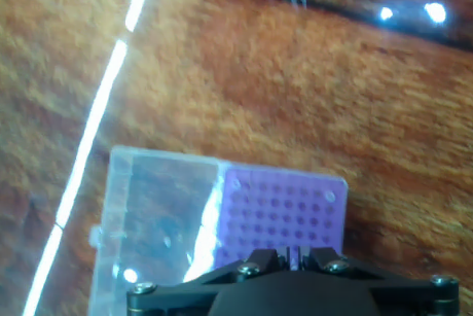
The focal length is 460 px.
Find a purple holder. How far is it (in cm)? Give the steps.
Location: (283, 208)
Edges: (220, 214), (342, 226)
Apparent span = √((342 - 220)² + (226 - 214)²) = 123 px
Physical span ≈ 8.0 cm
Depth = focal length × physical span / apparent span = 460 × 8.0 / 123 = 29.9 cm
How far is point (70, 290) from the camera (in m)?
0.35
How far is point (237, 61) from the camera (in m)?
0.36
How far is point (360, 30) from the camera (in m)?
0.36
